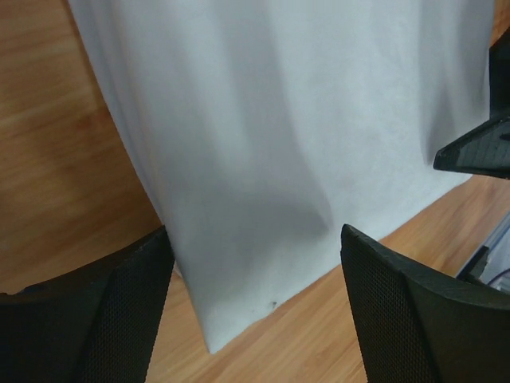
How far are the fingers' ends from the white cloth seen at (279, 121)? (in mm) Reply in plain English.
The white cloth is 54 mm away.
